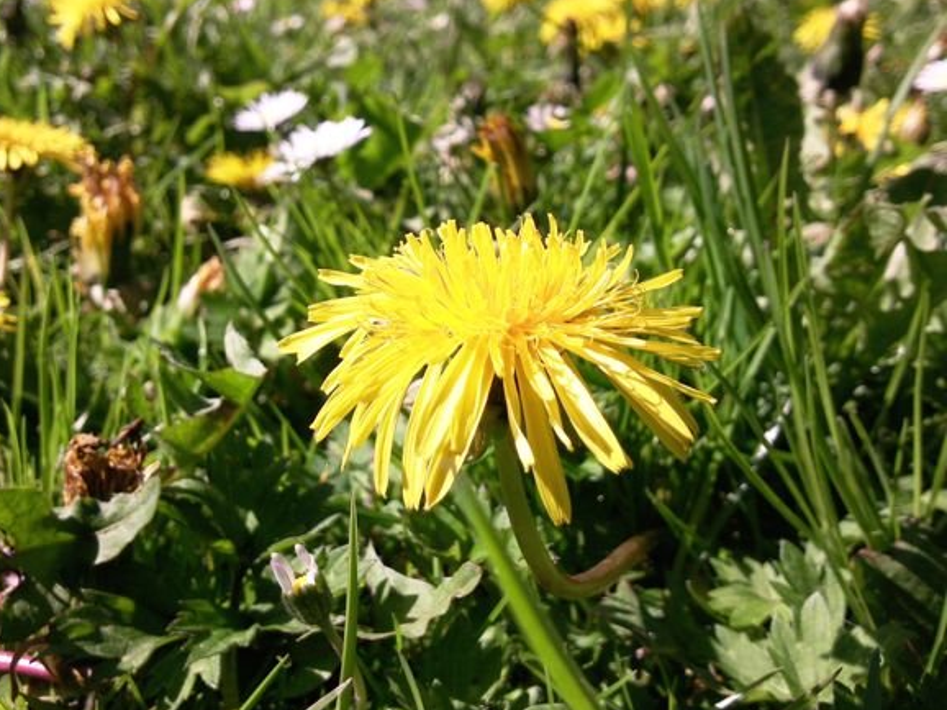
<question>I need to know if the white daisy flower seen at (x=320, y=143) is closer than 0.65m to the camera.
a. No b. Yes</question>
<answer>b. Yes</answer>
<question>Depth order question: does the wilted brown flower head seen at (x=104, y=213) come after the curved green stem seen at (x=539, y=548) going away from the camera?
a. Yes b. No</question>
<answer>a. Yes</answer>
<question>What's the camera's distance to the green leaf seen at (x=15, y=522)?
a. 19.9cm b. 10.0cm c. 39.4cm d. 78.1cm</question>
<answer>a. 19.9cm</answer>
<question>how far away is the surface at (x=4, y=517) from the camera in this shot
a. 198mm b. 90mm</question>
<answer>a. 198mm</answer>
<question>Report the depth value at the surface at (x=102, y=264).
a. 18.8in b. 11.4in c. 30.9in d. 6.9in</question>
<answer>b. 11.4in</answer>
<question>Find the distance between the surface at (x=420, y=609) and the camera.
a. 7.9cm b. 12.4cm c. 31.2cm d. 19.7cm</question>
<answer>d. 19.7cm</answer>
